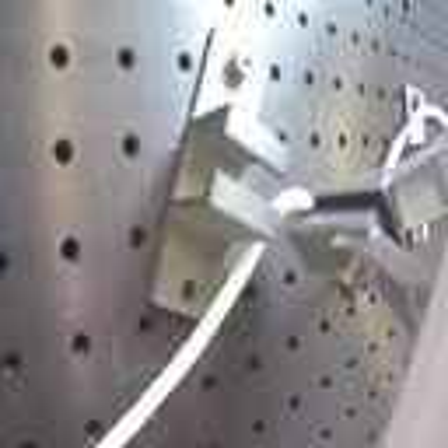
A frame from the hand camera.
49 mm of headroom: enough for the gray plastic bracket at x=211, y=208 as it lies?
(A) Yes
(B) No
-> (A) Yes
